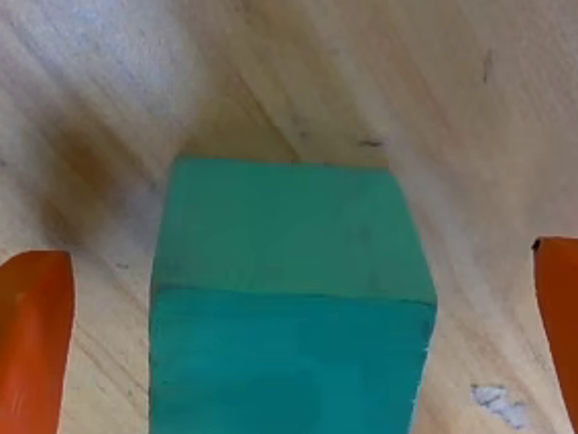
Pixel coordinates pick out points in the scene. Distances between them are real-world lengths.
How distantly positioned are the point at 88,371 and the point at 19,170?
49mm

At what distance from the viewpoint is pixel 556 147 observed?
0.479ft

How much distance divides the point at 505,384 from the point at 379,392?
7.0cm

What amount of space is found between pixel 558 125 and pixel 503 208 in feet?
0.060

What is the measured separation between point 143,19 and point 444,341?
0.292 feet

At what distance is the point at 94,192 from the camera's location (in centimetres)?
14.6

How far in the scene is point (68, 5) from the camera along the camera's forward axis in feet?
0.424

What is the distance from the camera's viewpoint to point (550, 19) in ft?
0.440

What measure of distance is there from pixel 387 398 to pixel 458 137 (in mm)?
52

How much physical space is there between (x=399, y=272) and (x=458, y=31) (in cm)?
4.5

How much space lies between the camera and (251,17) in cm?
13.2

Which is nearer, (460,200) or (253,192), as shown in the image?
(253,192)

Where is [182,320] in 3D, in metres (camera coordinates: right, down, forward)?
(-0.014, 0.014, 0.108)

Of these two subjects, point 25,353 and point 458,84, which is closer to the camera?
point 25,353

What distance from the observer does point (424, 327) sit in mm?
110

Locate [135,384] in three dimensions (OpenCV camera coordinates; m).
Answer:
(-0.033, 0.036, 0.170)

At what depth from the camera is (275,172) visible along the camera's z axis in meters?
0.142

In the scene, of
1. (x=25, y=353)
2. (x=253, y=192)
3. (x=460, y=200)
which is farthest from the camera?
(x=460, y=200)

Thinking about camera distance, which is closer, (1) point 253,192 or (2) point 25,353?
(2) point 25,353

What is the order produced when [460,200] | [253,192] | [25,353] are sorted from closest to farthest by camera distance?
[25,353]
[253,192]
[460,200]

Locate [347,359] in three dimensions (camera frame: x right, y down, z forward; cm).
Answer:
(0.8, 2.0, 11.2)

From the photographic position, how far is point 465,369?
0.172 m

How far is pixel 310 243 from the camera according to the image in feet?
0.388
